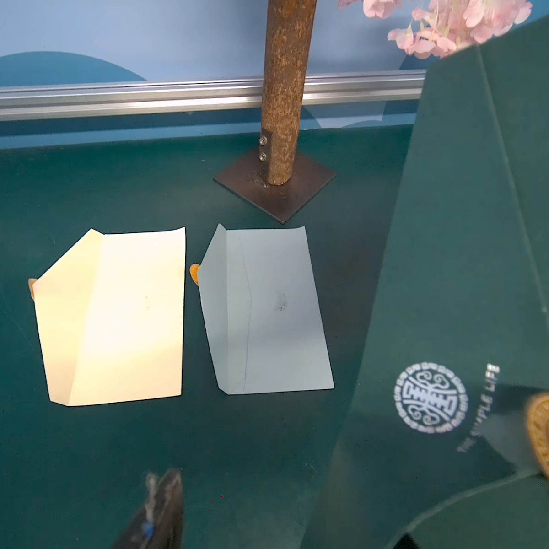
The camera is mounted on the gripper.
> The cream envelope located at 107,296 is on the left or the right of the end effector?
Left
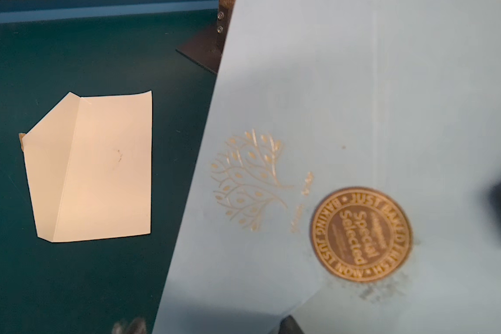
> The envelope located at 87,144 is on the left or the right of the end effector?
Left
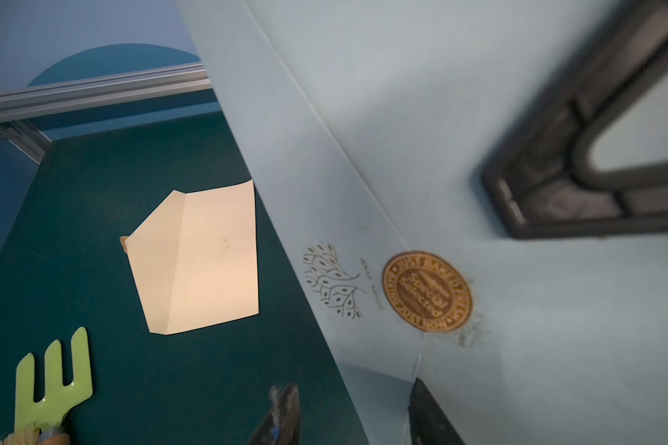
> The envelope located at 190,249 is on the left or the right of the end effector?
Left
